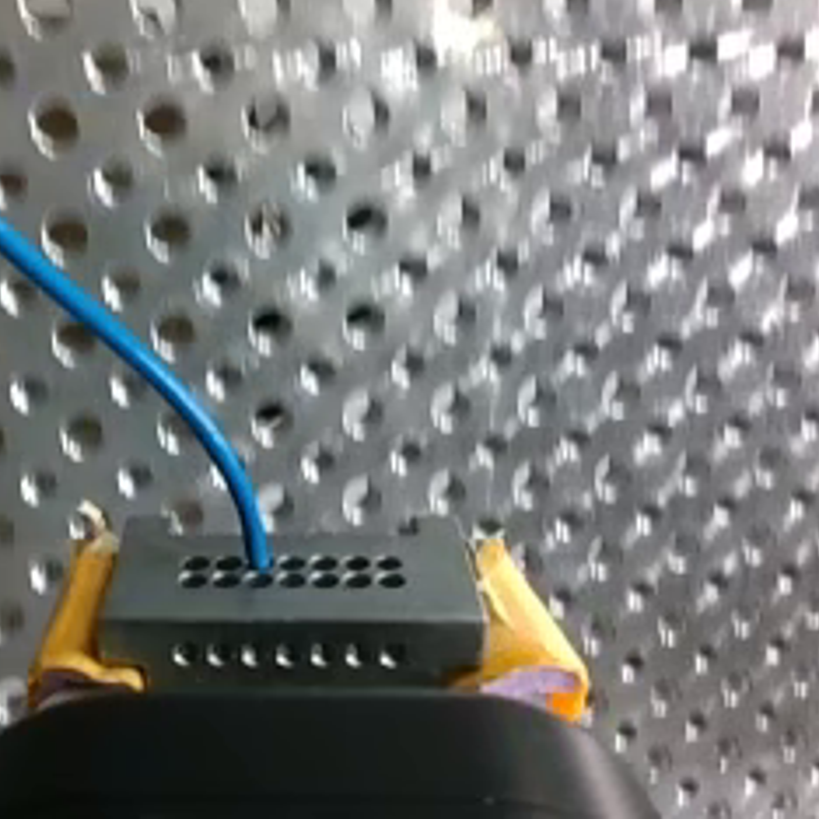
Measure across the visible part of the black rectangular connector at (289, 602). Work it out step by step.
Physical span ~ 4.1 cm
Endpoints: (103, 602), (481, 602)
Span in the image = 481 - 103 = 378 px
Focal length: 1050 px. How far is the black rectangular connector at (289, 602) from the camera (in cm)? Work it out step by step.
Depth = focal length * physical span / span in the image = 1050 * 4.1 / 378 = 11.4 cm
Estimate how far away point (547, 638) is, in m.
0.118
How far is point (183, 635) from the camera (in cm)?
11.3
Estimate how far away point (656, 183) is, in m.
0.224
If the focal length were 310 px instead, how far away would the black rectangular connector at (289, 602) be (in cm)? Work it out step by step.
Depth = focal length * physical span / span in the image = 310 * 4.1 / 378 = 3.4 cm
